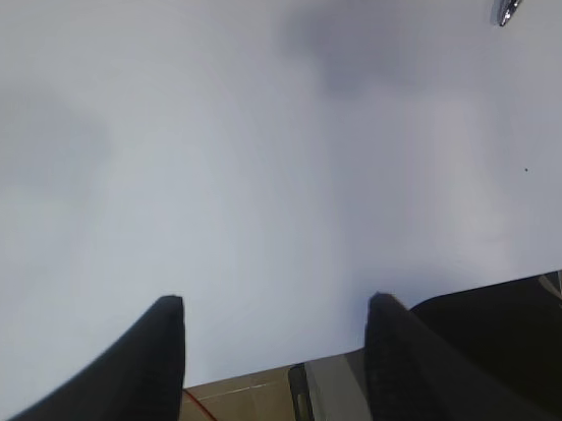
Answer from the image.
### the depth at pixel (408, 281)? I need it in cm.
Approx. 33.1 centimetres.

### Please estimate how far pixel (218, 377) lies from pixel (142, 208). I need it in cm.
Approx. 12.1 centimetres.

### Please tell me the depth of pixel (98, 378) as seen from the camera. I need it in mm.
Approx. 82 millimetres.

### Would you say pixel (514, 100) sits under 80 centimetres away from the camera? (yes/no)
Yes.

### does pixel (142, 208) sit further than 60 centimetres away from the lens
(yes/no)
No.

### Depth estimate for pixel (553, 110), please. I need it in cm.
Approx. 32.3 centimetres.

